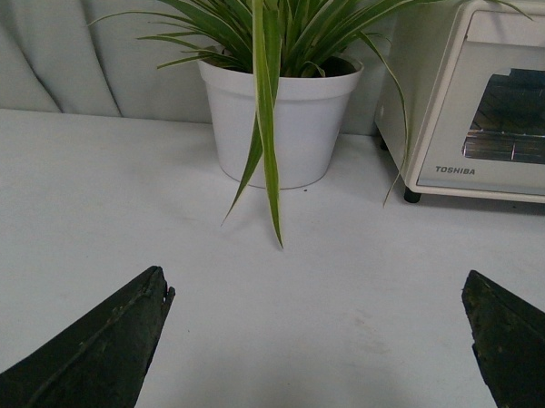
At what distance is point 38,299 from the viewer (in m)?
0.27

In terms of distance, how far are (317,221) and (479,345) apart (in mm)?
290

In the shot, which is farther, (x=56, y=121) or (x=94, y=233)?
(x=56, y=121)

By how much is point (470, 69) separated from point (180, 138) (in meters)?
0.39

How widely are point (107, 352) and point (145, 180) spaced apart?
38.3 cm

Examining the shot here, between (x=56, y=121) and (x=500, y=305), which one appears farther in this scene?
(x=56, y=121)

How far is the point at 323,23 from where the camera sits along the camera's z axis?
35.4 centimetres

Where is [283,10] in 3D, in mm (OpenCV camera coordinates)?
(11, -188, 355)

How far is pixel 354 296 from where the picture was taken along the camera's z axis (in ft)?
0.95

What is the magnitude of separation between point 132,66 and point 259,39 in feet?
1.07

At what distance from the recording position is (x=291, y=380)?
225 mm

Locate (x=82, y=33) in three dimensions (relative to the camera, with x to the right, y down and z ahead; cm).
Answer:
(-26.0, -23.4, 50.0)

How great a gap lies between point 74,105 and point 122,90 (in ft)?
0.28

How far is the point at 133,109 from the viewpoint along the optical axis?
0.58 meters

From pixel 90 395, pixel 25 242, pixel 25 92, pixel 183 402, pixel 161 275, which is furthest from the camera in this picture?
pixel 25 92

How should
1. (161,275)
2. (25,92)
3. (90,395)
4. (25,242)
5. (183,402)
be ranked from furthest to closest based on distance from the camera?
1. (25,92)
2. (25,242)
3. (183,402)
4. (161,275)
5. (90,395)

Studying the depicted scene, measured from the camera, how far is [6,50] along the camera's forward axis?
0.52m

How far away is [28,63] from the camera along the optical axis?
0.54 m

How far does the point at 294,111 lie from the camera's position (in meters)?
0.36

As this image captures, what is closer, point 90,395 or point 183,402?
point 90,395

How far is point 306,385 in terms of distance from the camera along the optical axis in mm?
223

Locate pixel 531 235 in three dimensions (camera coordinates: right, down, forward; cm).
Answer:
(27.9, 3.4, 38.2)

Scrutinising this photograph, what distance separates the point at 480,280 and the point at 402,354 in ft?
0.60
